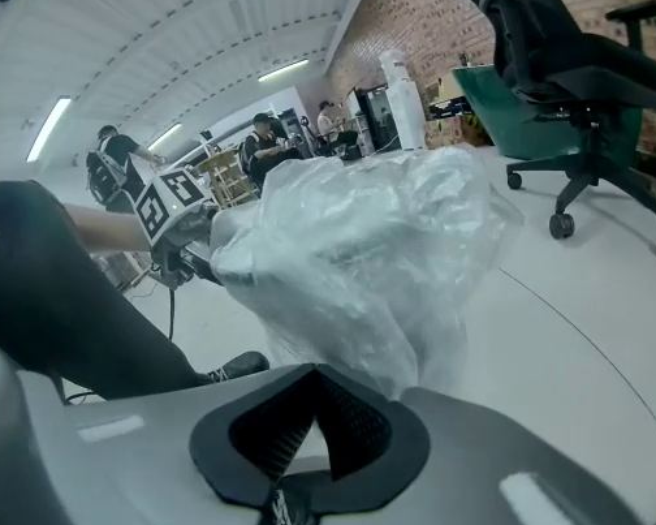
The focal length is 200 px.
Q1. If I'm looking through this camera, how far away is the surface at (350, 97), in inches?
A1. Depth: 116.9 inches.

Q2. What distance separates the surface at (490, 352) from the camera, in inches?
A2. Around 9.3 inches.

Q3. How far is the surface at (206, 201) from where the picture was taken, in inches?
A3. Roughly 9.5 inches from the viewpoint.

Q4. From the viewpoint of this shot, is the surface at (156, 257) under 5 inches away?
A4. nope

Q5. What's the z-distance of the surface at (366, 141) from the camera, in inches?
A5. 130.3 inches or so.

